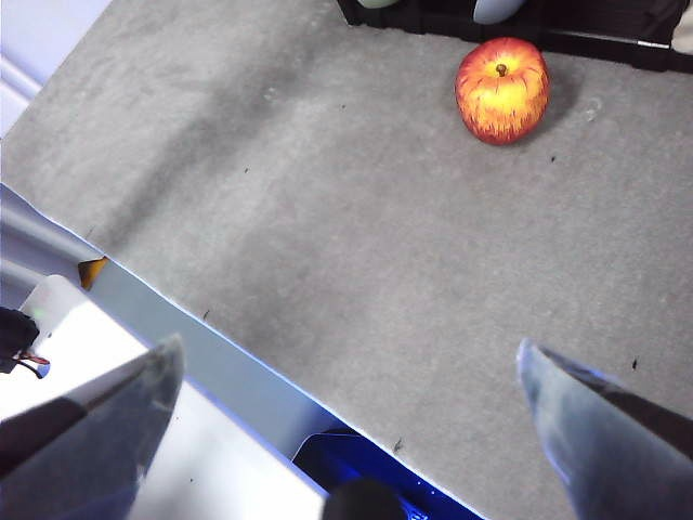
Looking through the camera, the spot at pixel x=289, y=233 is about 456 millimetres away.
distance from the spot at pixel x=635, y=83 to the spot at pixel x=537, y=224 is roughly 139 millimetres
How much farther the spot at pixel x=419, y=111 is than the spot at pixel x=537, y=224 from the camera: 88 millimetres.
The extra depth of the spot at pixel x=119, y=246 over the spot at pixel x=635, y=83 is 157 millimetres.
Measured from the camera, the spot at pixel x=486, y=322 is 353 millimetres away.
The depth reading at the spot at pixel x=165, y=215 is 533 millimetres.
